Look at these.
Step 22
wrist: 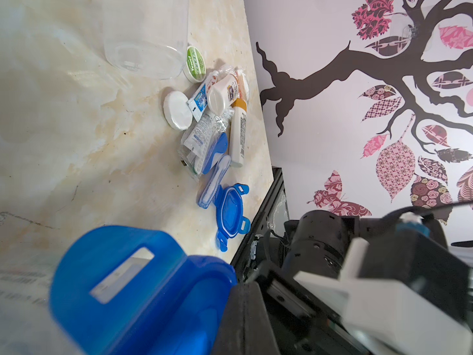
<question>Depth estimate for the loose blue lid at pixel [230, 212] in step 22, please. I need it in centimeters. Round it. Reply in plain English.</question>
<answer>It's about 41 centimeters away.</answer>
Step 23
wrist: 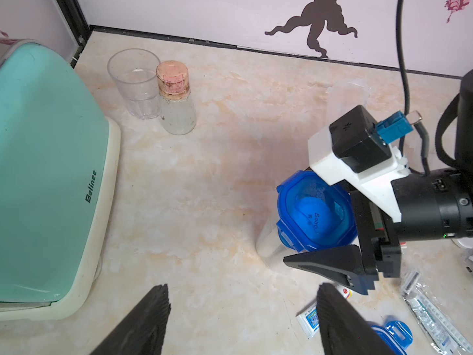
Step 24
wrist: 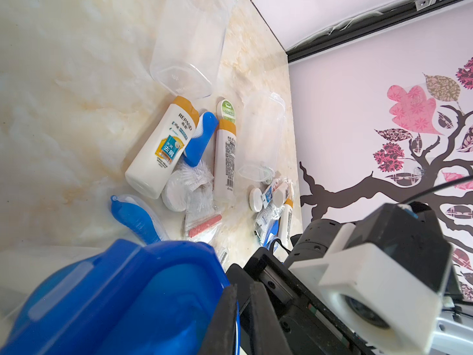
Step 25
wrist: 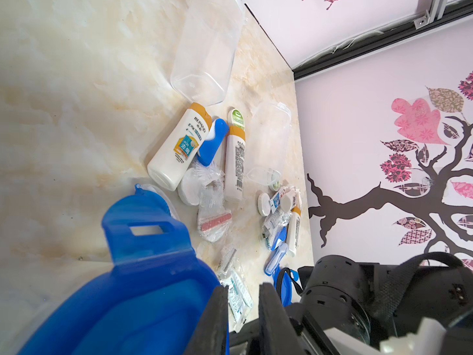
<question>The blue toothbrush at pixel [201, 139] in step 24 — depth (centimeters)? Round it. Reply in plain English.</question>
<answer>Its depth is about 30 centimeters.</answer>
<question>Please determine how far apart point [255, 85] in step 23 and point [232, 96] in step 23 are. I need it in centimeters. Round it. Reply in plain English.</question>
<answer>Estimated: 7 centimeters.</answer>
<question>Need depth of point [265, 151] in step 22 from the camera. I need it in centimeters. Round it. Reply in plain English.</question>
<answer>Looks like 60 centimeters.</answer>
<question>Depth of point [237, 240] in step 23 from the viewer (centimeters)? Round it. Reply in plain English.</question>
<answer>It's 35 centimeters away.</answer>
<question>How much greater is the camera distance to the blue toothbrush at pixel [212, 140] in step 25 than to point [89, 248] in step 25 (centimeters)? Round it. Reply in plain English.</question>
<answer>About 14 centimeters further away.</answer>
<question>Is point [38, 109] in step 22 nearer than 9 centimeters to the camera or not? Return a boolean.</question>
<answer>false</answer>
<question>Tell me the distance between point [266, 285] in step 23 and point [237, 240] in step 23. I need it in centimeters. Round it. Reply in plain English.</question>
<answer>About 7 centimeters, straight-line.</answer>
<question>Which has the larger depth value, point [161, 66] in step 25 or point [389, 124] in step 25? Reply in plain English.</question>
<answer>Probably point [389, 124] in step 25.</answer>
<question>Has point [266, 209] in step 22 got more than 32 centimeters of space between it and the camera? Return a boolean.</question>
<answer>true</answer>
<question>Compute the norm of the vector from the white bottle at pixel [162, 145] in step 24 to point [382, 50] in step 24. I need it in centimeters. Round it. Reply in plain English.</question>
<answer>Around 79 centimeters.</answer>
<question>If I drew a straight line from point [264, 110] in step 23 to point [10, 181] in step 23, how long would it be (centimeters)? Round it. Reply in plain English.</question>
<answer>About 41 centimeters, straight-line.</answer>
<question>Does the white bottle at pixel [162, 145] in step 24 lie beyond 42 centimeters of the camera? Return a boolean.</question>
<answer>false</answer>
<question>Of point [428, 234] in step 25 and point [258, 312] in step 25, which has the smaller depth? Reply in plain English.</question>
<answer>Point [258, 312] in step 25.</answer>
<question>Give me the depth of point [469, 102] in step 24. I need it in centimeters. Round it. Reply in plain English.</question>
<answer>About 58 centimeters.</answer>
